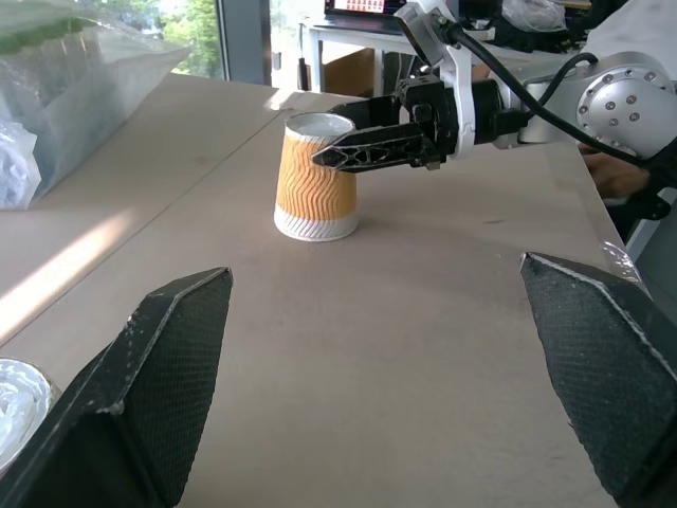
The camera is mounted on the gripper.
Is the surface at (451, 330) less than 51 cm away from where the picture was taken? Yes
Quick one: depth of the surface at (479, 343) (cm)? 26.2 cm
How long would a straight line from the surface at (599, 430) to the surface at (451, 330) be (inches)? 7.8 in
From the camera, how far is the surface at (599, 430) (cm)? 7.3 cm
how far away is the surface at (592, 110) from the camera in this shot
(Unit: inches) 10.8 in
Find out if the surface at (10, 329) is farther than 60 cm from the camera No
